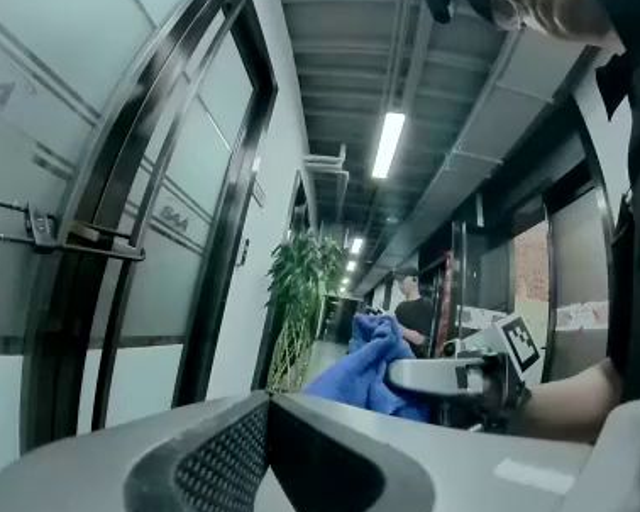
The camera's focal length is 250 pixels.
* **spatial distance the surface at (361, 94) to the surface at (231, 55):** 171.3 cm.
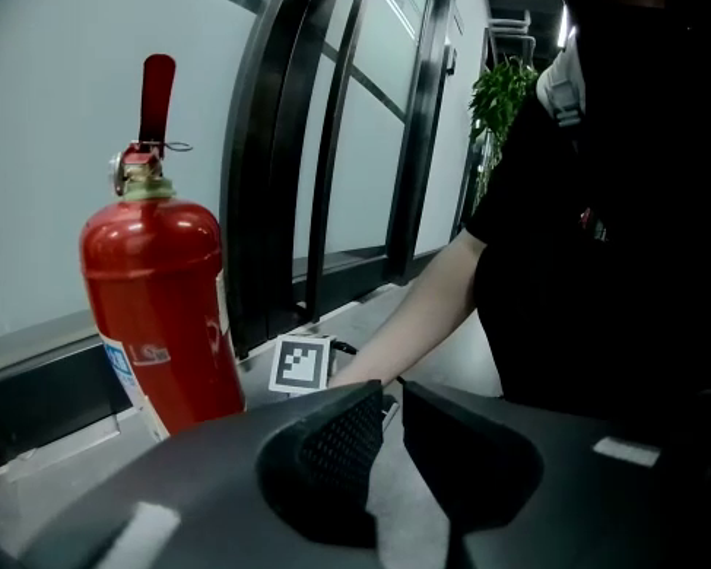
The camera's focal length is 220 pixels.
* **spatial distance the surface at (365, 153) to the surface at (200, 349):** 80.6 cm.
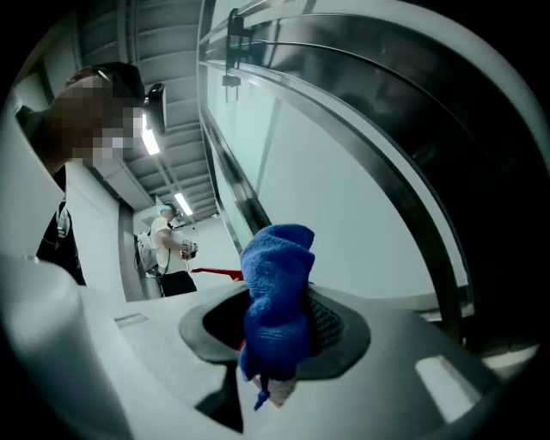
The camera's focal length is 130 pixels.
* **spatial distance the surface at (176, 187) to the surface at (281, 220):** 368.9 cm.
